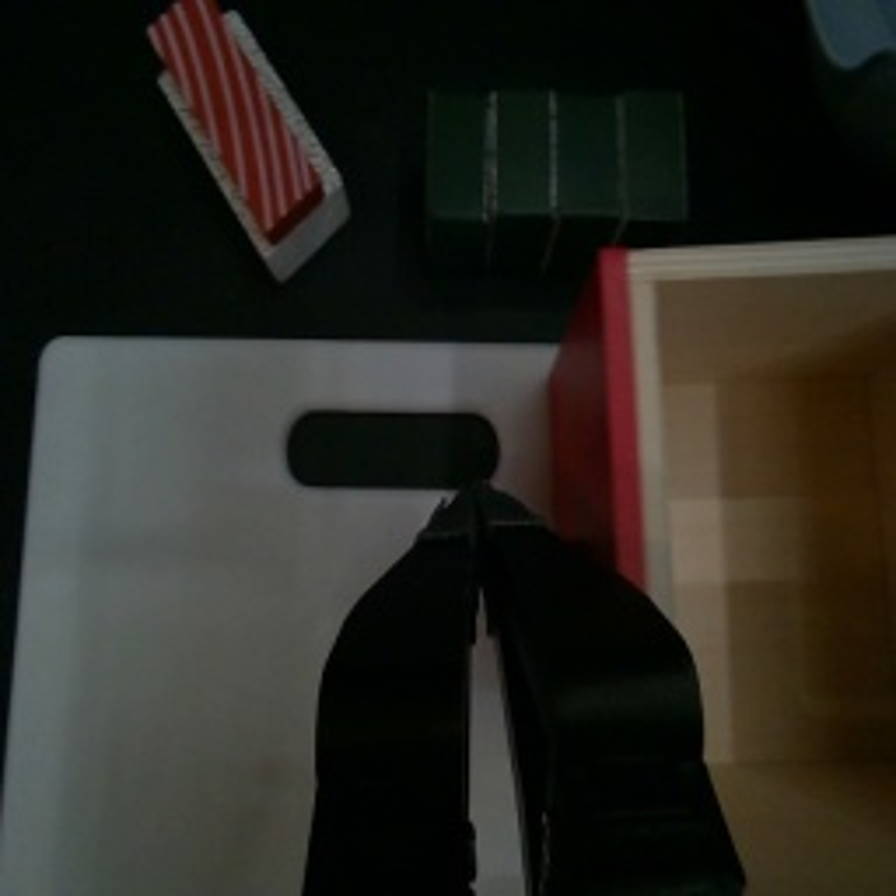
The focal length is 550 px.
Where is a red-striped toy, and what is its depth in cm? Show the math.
Location: (246, 134)
Opposite edges: (203, 157), (292, 102)
Size in the image = √((292 - 203)² + (157 - 102)²) = 105 px
Physical size ≈ 3.8 cm
Distance from the camera = focal length · physical size / size in the image = 550 · 3.8 / 105 = 19.9 cm
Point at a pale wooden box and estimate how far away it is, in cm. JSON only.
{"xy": [754, 456], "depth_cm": 21.3}
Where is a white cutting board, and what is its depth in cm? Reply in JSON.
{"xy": [211, 596], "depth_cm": 21.7}
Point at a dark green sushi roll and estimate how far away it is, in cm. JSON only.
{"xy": [544, 159], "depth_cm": 18.9}
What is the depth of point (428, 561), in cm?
10.2
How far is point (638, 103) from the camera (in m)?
0.189
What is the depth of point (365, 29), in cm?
23.9
